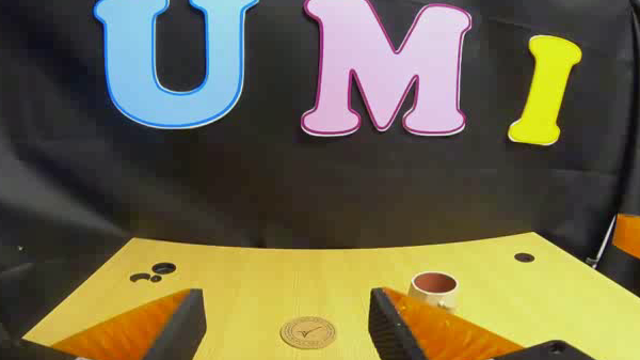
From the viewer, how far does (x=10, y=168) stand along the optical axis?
1.834 feet

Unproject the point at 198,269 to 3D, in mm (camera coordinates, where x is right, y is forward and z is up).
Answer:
(-255, 683, -225)

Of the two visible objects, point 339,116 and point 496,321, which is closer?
point 496,321

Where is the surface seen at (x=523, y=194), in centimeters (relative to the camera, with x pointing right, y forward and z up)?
(52.6, 77.4, -5.8)

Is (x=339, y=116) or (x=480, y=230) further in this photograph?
(x=480, y=230)

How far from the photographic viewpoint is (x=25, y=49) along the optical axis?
1.643 feet

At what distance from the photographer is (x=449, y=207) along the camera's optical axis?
2.539 ft

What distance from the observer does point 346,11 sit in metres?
0.58

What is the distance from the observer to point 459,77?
2.132ft

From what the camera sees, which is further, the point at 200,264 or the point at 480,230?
the point at 480,230

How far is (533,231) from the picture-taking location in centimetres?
82.8

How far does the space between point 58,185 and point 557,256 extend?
1223 millimetres

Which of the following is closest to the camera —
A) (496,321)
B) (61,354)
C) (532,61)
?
(61,354)

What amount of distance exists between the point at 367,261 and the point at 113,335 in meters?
0.70

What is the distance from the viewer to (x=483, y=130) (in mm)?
701

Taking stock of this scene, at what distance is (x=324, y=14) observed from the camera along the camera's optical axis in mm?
578

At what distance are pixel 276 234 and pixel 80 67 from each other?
61.5 centimetres

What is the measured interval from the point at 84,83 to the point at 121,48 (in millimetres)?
126

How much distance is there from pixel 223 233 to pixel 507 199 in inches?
27.64

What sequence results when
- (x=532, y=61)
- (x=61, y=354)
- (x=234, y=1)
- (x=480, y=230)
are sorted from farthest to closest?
1. (x=480, y=230)
2. (x=532, y=61)
3. (x=234, y=1)
4. (x=61, y=354)

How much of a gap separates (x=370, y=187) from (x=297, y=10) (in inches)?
17.51

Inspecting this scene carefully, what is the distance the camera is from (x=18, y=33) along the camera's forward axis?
48.3cm

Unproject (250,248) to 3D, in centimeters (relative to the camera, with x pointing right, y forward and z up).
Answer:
(-16.5, 80.0, -19.0)
